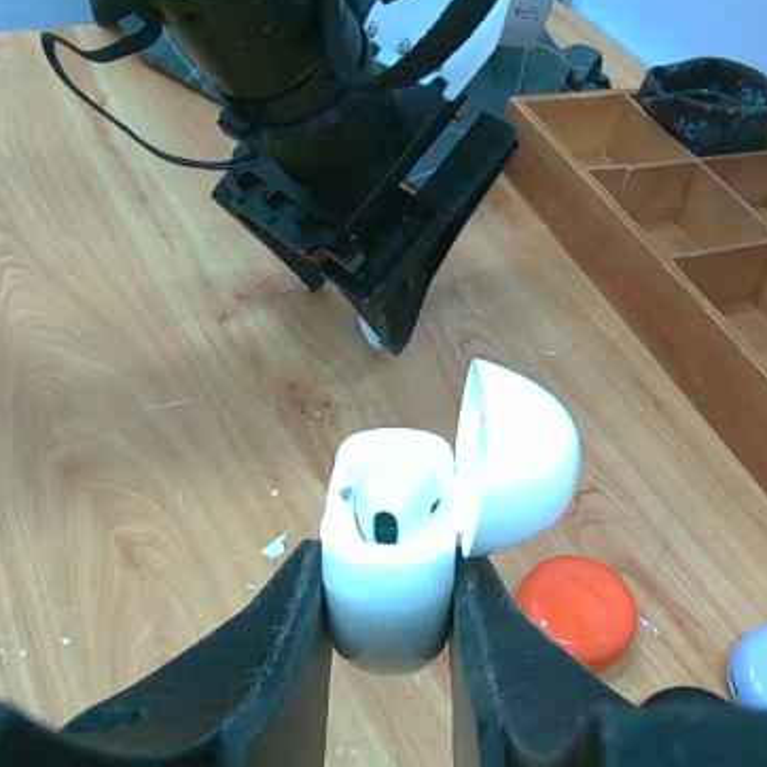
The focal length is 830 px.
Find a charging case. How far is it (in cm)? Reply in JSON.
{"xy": [509, 473], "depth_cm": 11.6}
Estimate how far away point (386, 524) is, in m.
0.131
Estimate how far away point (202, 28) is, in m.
0.256
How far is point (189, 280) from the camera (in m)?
0.441
